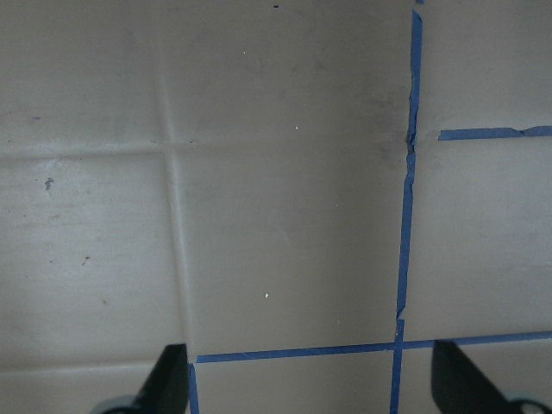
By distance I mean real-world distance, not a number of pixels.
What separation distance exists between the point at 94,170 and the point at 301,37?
0.234 meters

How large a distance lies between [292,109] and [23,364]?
1.328 ft

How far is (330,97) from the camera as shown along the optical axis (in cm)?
38.1

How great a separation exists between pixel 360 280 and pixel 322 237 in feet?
0.222

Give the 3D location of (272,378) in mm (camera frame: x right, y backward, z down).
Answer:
(-9, -467, 201)

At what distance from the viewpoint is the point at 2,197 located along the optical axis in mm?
389

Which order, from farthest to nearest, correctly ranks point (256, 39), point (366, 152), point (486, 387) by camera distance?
1. point (366, 152)
2. point (256, 39)
3. point (486, 387)

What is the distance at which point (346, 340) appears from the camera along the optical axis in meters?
0.457

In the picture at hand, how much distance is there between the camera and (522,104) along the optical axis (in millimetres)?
393

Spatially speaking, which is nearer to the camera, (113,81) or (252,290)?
(113,81)

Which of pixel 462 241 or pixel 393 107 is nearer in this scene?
pixel 393 107

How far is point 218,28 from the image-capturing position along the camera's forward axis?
0.358m

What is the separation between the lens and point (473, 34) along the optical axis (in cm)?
37.1

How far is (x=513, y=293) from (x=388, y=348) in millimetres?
156

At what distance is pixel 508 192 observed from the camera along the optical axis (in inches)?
16.48

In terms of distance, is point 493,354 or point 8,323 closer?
point 8,323

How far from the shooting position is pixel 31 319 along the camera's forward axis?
0.426 meters

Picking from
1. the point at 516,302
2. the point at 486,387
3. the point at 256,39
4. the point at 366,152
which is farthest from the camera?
the point at 516,302

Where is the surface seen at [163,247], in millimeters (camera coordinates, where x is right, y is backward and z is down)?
(-120, -413, 42)

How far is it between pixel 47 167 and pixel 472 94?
1.370 feet

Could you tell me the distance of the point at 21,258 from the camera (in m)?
0.407

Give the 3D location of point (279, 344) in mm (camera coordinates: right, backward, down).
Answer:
(0, -452, 157)

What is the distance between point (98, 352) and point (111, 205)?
173 millimetres
